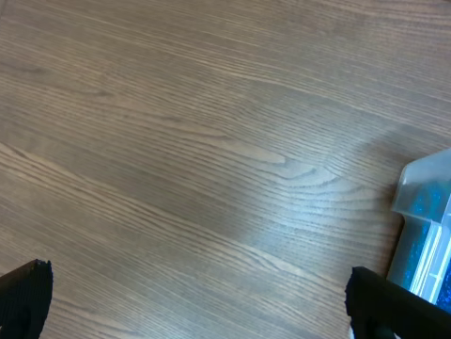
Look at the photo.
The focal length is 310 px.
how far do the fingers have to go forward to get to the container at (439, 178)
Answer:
0.182 metres
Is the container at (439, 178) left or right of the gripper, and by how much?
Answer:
Right by 0.227 metres
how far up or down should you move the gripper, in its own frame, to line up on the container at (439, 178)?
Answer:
Down by 0.059 metres
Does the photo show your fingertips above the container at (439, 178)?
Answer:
No
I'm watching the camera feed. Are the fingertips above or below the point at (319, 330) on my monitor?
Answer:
Above
